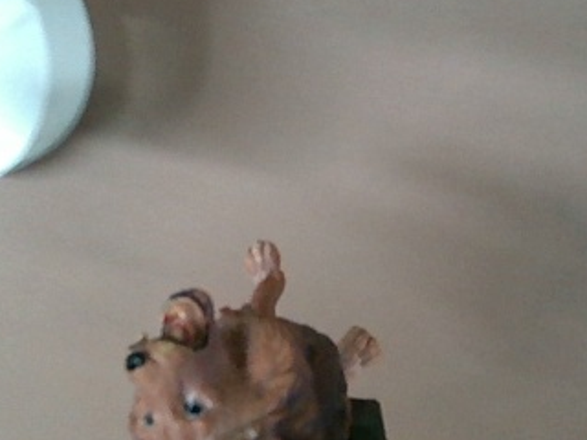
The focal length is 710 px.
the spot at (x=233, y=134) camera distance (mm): 308
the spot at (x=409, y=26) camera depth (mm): 278
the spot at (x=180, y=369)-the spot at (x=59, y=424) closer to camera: spot at (x=180, y=369)
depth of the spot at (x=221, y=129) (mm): 308
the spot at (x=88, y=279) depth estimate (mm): 348
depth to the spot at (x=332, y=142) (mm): 300
